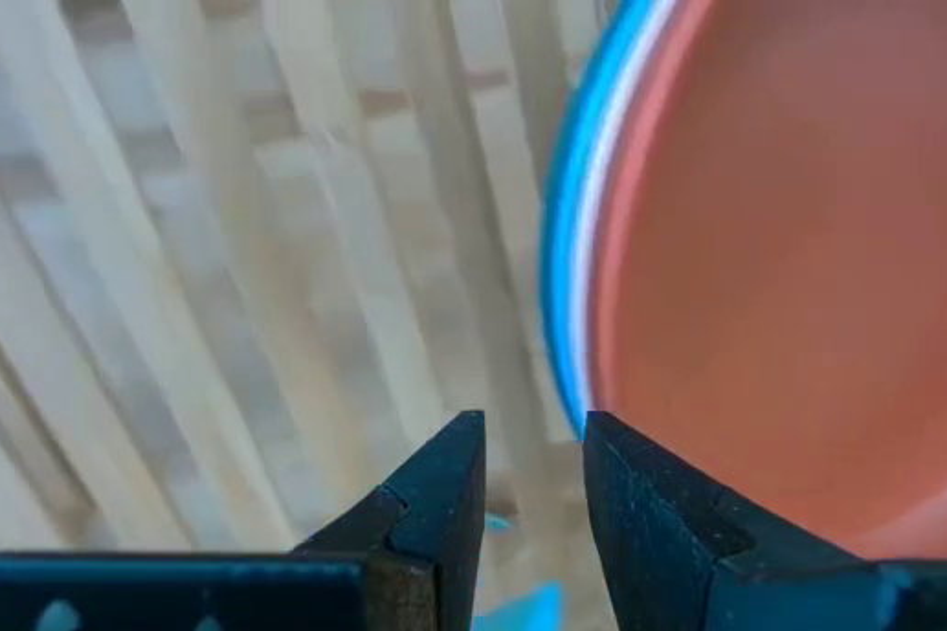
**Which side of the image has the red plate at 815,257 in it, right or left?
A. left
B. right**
B

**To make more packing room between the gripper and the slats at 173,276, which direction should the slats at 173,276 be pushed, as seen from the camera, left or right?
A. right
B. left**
B

